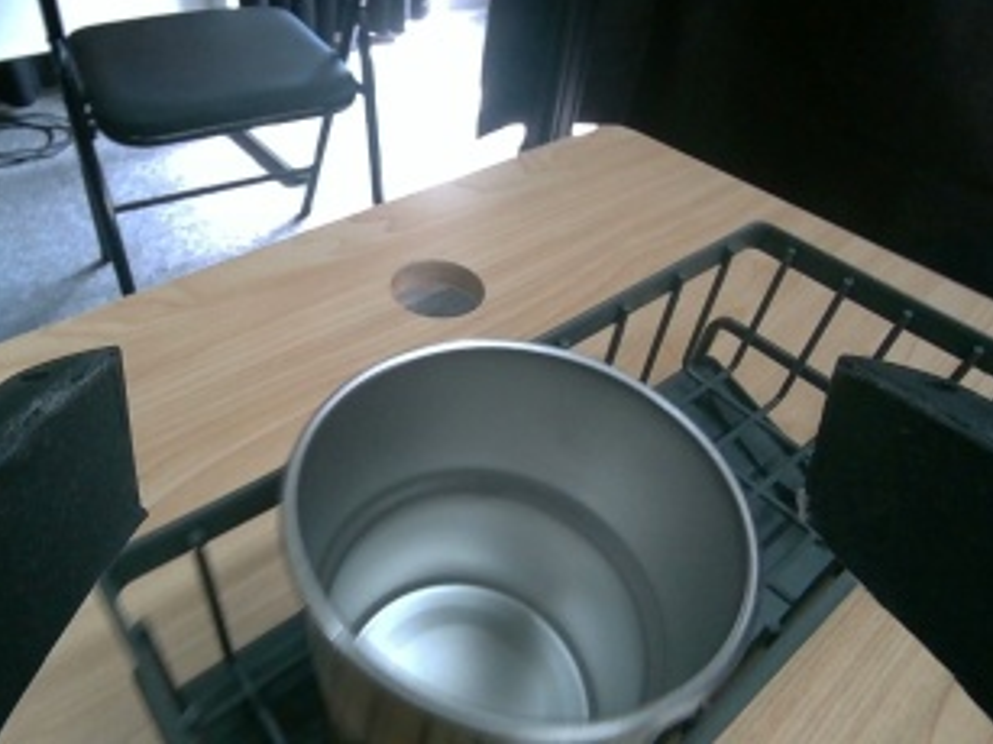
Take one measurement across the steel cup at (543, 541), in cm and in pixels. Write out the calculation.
Actual span: about 7.6 cm
Edge pixels: (283, 541), (755, 541)
Span in the image = 755 - 283 = 472 px
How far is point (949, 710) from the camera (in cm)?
22.4
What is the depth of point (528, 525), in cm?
16.4
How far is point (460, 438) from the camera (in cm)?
15.7
